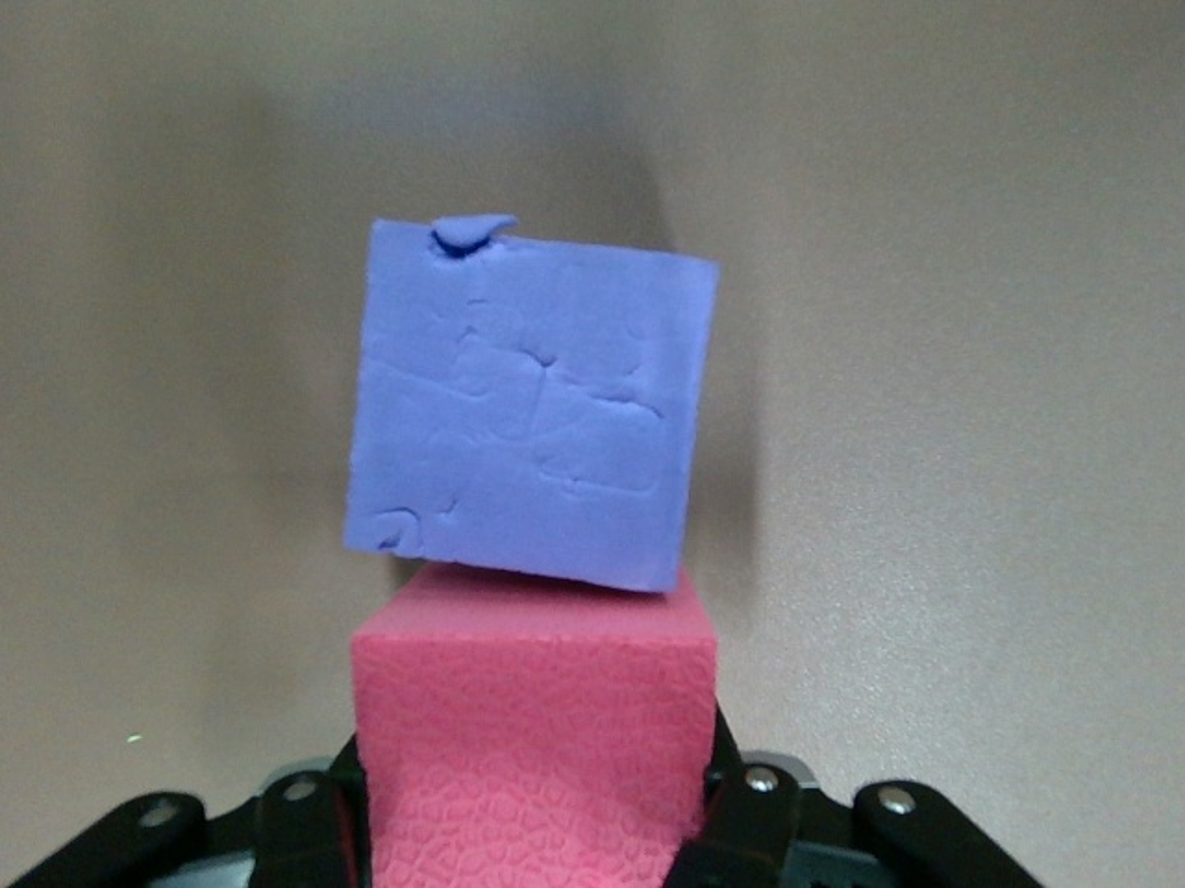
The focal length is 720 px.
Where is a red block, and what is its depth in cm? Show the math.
Position in the image: (537, 713)
Edges: (358, 726), (713, 726)
Size in pixels = 713 - 358 = 355 px
Actual size ≈ 5.7 cm
Distance = focal length * actual size / size in pixels = 720 * 5.7 / 355 = 11.6 cm
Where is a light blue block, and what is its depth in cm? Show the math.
Position in the image: (532, 369)
Edges: (361, 375), (695, 419)
Size in pixels = sqrt((695 - 361)^2 + (419 - 375)^2) = 337 px
Actual size ≈ 5.9 cm
Distance = focal length * actual size / size in pixels = 720 * 5.9 / 337 = 12.6 cm
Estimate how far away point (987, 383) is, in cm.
17.1
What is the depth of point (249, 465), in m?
0.198
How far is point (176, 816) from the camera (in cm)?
10.4
